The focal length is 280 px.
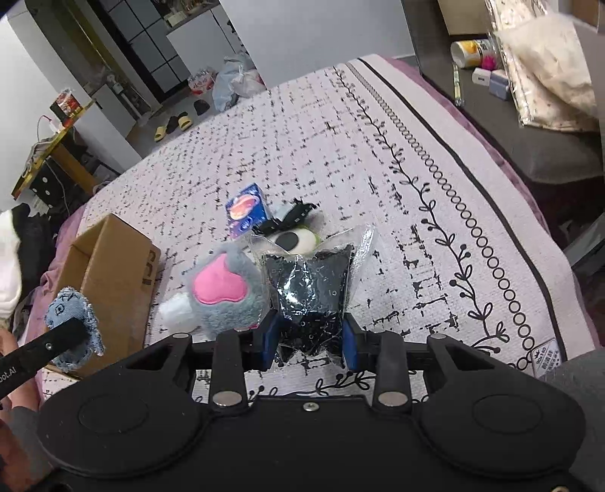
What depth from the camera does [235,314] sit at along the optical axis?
0.214m

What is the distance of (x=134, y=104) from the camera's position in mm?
2523

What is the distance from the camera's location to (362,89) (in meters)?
0.436

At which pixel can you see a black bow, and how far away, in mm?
[295, 216], 288 mm

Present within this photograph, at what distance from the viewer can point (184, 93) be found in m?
2.555

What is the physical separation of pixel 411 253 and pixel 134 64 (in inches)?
145.99

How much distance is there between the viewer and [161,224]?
43.4 centimetres

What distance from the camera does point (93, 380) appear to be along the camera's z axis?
0.163ft

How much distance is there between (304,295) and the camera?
0.139 metres

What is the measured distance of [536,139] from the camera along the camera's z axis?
0.284 meters

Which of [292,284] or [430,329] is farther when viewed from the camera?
[430,329]

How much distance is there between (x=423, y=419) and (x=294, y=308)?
95mm

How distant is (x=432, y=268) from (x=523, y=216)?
108 millimetres

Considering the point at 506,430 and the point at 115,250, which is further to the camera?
the point at 115,250

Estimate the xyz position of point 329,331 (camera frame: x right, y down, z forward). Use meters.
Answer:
(0.009, 0.039, 0.131)

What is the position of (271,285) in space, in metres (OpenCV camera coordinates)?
(-0.021, 0.019, 0.146)

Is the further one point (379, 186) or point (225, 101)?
point (225, 101)

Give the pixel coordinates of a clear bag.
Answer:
(312,288)

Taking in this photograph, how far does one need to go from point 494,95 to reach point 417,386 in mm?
488
